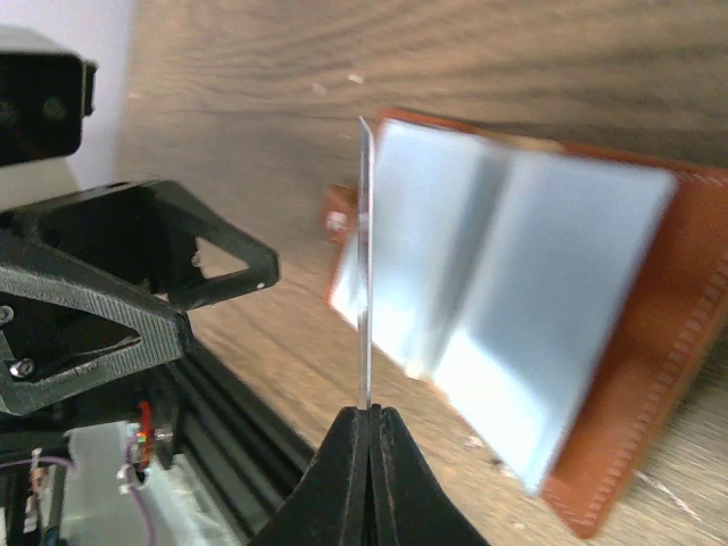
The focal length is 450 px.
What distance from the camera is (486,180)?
0.158 metres

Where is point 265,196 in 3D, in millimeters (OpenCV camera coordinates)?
(-64, -51, 297)

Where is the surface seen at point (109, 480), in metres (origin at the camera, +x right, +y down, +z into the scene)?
(-0.305, 0.252, 0.532)

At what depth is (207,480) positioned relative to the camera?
33.8 centimetres

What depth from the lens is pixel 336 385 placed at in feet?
0.772

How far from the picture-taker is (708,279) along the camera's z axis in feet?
0.337

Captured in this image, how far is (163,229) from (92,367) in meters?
0.077

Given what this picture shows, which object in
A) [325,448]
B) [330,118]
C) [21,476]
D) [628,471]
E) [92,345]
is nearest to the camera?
[325,448]

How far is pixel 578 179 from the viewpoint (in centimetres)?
12.7

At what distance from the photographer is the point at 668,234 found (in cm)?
10.5

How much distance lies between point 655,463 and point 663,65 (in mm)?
118

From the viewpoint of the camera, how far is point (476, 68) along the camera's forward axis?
17.9 centimetres

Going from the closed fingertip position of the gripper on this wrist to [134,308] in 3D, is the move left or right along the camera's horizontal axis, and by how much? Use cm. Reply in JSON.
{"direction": "left", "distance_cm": 7.5}

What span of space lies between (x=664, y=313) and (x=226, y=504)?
0.310m

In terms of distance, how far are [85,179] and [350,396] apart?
58.7 cm

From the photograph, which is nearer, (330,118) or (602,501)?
(602,501)

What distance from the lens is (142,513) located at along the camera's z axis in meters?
0.429

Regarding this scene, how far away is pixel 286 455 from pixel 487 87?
22.8cm

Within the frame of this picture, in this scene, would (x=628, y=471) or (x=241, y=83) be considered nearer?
(x=628, y=471)

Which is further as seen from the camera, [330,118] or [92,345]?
[330,118]

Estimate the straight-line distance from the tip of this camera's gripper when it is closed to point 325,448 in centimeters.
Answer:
2.5

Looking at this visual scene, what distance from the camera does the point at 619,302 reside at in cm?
10.9

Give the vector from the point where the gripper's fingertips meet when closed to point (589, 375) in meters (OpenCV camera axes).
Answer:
(0.058, -0.008, 0.019)

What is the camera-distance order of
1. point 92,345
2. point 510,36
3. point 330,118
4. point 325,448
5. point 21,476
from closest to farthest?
1. point 325,448
2. point 510,36
3. point 92,345
4. point 330,118
5. point 21,476

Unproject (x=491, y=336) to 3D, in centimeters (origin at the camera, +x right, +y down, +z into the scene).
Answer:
(4.3, 2.1, 14.7)

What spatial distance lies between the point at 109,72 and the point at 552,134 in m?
0.662

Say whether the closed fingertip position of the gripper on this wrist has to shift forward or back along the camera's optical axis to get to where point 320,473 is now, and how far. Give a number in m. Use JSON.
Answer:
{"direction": "back", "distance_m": 0.030}
